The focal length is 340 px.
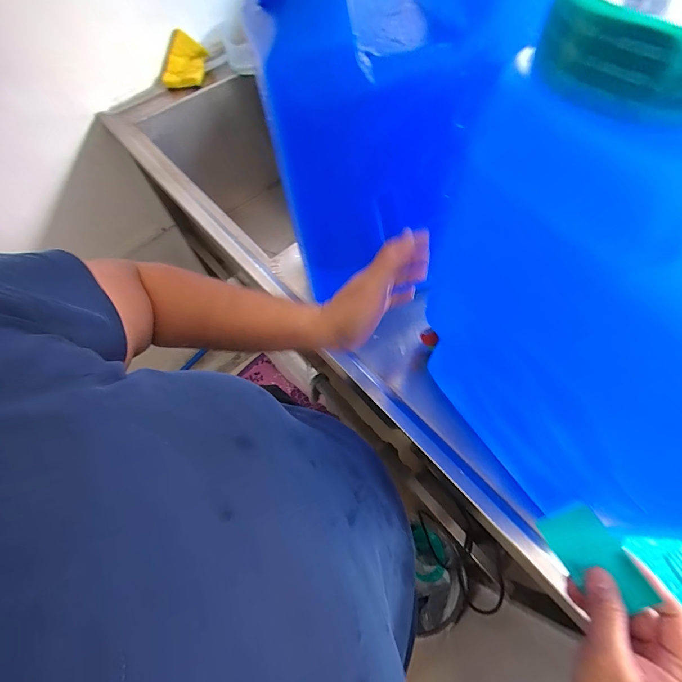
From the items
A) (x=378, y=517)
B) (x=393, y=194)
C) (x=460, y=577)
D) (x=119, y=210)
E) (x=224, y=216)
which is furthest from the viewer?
(x=119, y=210)

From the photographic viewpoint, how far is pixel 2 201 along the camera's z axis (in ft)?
3.232

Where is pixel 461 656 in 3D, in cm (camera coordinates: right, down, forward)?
(25.9, 67.9, 73.7)

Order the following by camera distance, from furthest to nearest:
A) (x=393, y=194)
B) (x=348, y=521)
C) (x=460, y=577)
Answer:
(x=460, y=577) > (x=393, y=194) > (x=348, y=521)

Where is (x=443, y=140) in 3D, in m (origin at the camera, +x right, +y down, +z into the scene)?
(0.097, -0.189, 0.322)

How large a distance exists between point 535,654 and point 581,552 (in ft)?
1.947

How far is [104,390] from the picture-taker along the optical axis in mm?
185

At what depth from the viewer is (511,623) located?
729 mm

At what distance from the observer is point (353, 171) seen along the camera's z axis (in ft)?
1.140

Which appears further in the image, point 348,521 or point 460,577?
point 460,577

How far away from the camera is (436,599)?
0.892m

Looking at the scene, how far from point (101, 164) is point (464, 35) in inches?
37.22

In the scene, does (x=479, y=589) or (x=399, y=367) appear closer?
(x=399, y=367)

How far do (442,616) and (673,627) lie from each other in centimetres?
79.9

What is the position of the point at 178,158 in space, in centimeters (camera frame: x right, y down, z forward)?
(-48.0, -53.8, 101.4)

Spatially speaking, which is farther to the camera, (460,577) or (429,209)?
(460,577)

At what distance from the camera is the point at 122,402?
0.186 meters

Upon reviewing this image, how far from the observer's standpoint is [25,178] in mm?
946

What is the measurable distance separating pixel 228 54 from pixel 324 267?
87.5cm

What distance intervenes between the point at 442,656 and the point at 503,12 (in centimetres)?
110.0

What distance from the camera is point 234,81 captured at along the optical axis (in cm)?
91.3

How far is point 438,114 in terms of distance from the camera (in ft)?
1.010

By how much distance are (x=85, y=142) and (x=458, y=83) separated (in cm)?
92.0
